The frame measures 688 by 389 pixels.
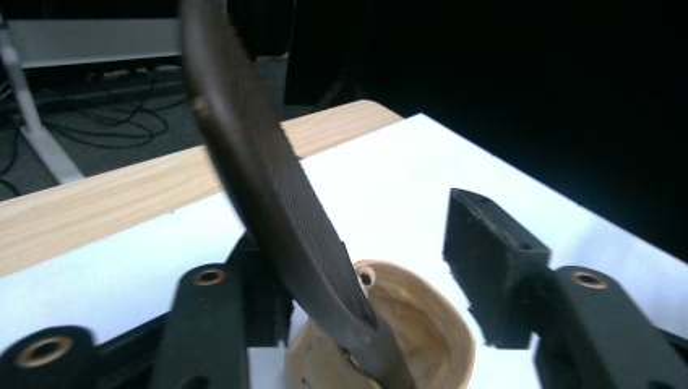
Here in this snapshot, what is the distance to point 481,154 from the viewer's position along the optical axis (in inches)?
19.17

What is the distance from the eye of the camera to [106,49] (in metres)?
1.309

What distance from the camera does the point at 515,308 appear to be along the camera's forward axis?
0.077 meters

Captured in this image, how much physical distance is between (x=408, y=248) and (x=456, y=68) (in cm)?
113.0

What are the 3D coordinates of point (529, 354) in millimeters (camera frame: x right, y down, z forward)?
(139, 120, 262)

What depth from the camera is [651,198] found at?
3.350 feet

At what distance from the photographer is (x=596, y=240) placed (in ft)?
1.286

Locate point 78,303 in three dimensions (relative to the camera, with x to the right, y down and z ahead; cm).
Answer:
(-16.4, 6.8, 21.6)

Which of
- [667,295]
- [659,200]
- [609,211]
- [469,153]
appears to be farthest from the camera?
[609,211]

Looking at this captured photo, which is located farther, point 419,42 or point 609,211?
point 419,42

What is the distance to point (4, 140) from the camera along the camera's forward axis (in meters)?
1.233

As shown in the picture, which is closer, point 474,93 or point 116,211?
point 116,211

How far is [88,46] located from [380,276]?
5.043ft

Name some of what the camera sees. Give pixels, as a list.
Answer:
- dark ridged comb (268, 177)

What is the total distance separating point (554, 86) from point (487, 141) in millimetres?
277

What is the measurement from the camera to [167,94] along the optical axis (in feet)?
5.534

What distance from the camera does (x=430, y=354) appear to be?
0.617 ft

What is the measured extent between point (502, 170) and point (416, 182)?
5.62 inches
